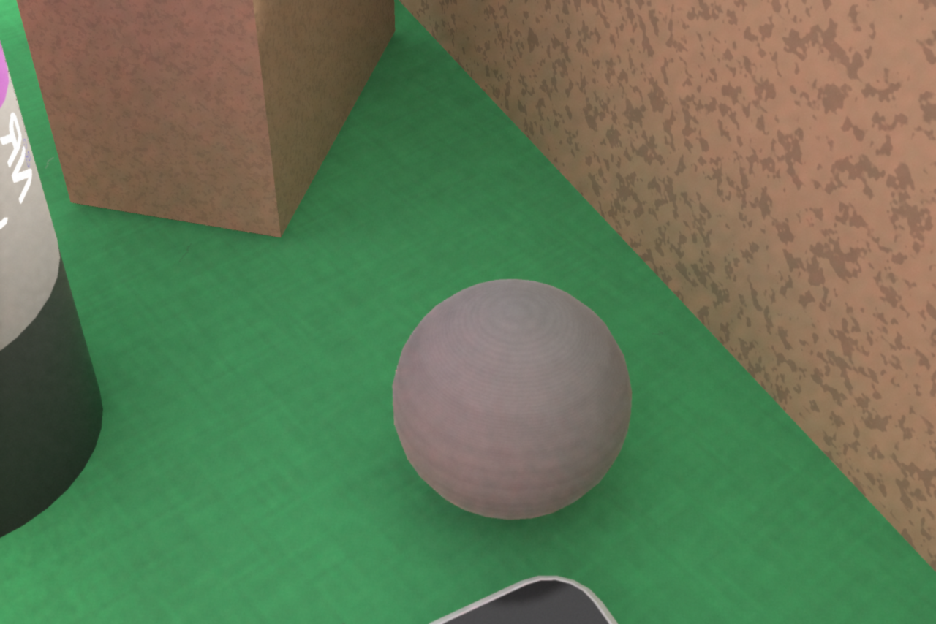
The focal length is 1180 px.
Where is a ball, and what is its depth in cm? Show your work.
Location: (512, 399)
Edges: (512, 279), (512, 519)
Apparent span = 519 - 279 = 240 px
Real span: about 4.1 cm
Depth = focal length * real span / apparent span = 1180 * 4.1 / 240 = 20.2 cm
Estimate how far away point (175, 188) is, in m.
0.274
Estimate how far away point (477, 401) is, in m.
0.192
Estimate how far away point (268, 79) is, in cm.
25.1
